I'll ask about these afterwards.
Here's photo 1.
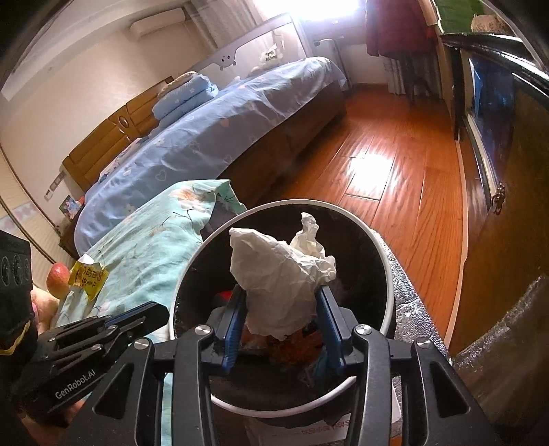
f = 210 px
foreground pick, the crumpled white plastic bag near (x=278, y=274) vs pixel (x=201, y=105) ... The crumpled white plastic bag near (x=278, y=274).
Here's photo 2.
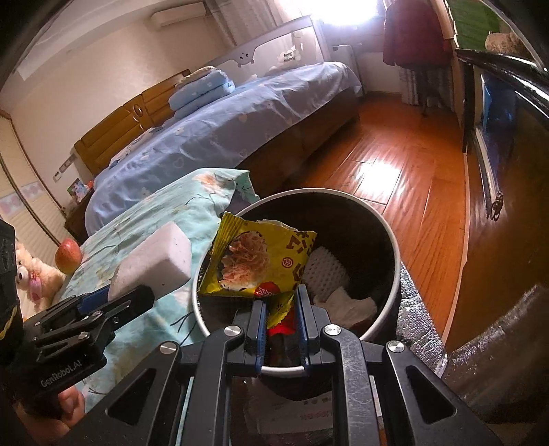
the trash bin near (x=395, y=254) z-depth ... 15.4cm.
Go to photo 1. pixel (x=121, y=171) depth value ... 54.7cm.
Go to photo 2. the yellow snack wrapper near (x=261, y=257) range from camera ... 10.7cm.
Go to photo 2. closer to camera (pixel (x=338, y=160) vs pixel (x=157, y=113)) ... Pixel (x=338, y=160).
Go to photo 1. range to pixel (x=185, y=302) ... 19.6cm.
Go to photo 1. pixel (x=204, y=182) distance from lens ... 38.0cm.
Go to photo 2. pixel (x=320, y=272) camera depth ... 27.5cm.
